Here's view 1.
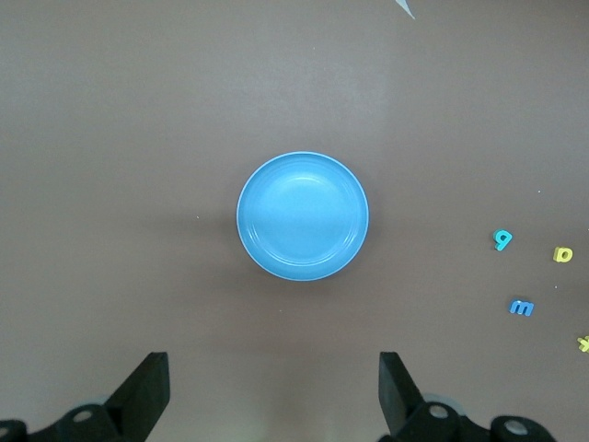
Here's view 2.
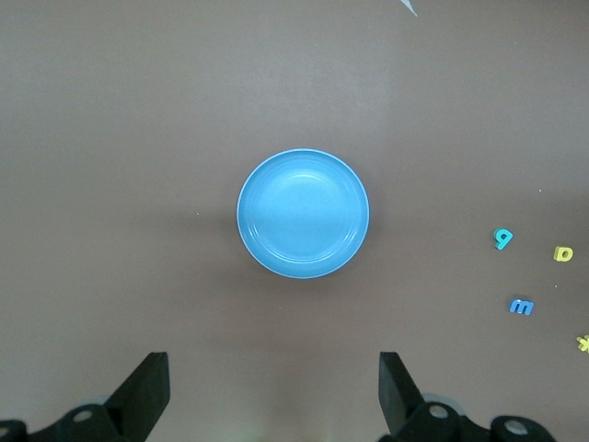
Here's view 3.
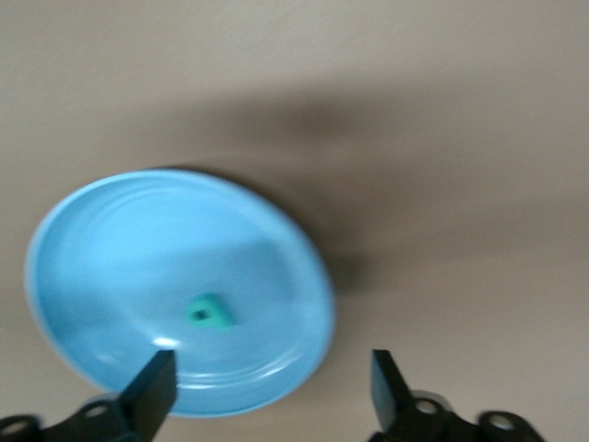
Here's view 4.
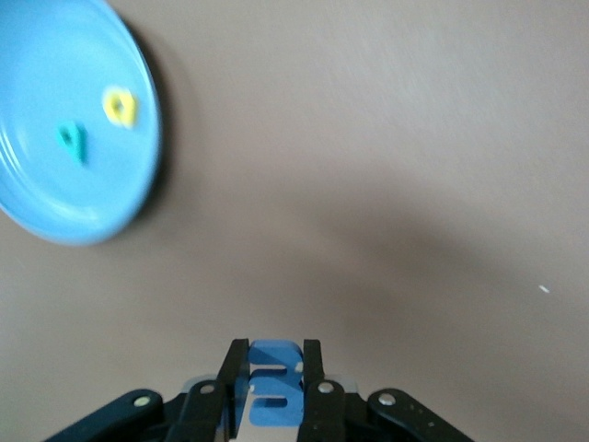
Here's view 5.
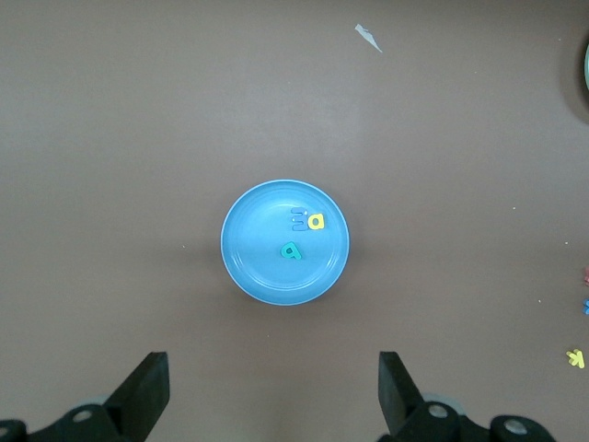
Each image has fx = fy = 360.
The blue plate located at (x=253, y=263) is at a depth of 0.57 m.
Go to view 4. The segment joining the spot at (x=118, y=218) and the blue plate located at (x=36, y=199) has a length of 0.10 m.
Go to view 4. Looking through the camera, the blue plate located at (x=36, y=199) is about 0.31 m away.
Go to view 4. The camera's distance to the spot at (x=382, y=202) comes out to 0.25 m.
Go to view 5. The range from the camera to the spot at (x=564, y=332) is 0.61 m.
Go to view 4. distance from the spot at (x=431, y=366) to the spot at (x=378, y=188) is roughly 0.14 m
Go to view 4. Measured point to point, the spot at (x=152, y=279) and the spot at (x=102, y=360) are 0.12 m apart.
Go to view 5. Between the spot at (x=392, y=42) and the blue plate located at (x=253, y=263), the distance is 0.40 m.
